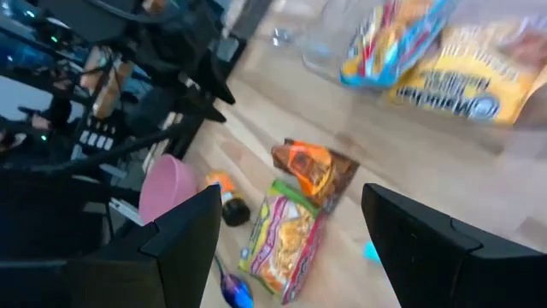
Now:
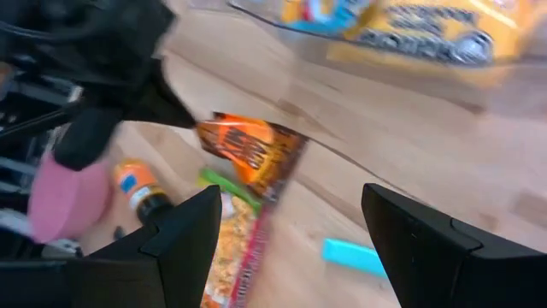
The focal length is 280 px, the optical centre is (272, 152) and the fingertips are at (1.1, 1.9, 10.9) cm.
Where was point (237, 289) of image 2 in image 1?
[296, 274]
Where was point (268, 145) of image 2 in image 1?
[327, 167]
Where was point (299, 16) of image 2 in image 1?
[357, 73]
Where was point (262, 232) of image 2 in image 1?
[318, 233]
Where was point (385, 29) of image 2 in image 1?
[419, 87]
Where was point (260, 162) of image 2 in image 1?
[319, 180]
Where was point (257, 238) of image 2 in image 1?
[314, 237]
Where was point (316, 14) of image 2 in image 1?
[369, 73]
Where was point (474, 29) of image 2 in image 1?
[485, 93]
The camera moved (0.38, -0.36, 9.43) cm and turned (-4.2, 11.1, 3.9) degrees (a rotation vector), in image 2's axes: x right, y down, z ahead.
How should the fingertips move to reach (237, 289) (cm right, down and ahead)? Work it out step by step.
Same point in image 1: (296, 274)
Lens distortion: small
Without the rotation = (296, 274) rotated by (4.2, -11.1, -3.9) degrees = (249, 250)
Disparity in y = 250 - 289 = -39 px
Pixels from centre = 250 - 152 = 98 px
Depth = (focal length * move down - pixels from centre * move ahead) / disparity = (280 * (-0.36) - 98 * 9.43) / (-39) = (-100.8 - 924.14) / (-39) = -1024.94 / (-39) = 26.3 cm
Right of the camera = (x - centre x) * depth / focal length = (237 - 272) * 26.3 / 280 = -3.3 cm
Down from the camera = (y - centre y) * depth / focal length = (289 - 152) * 26.3 / 280 = 12.9 cm
From the fingertips = (right, down, depth) - fingertips = (-3.3, 12.9, 26.3) - (1.1, 1.9, 10.9) = (-4.4, 11.0, 15.4) cm
Between the fingers? no
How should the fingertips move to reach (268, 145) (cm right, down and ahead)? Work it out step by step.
Same point in image 1: (327, 167)
Lens distortion: small
Without the rotation = (327, 167) rotated by (4.2, -11.1, -3.9) degrees = (272, 144)
Disparity in x = 272 - 268 = 4 px, too small to triangulate
Depth: about 29.8 cm
Right of the camera = (x - centre x) * depth / focal length = (268 - 272) * 29.8 / 280 = -0.4 cm
Down from the camera = (y - centre y) * depth / focal length = (145 - 152) * 29.8 / 280 = -0.7 cm
From the fingertips = (right, down, depth) - fingertips = (-0.4, -0.7, 29.8) - (1.1, 1.9, 10.9) = (-1.5, -2.6, 18.9) cm
Between the fingers? no
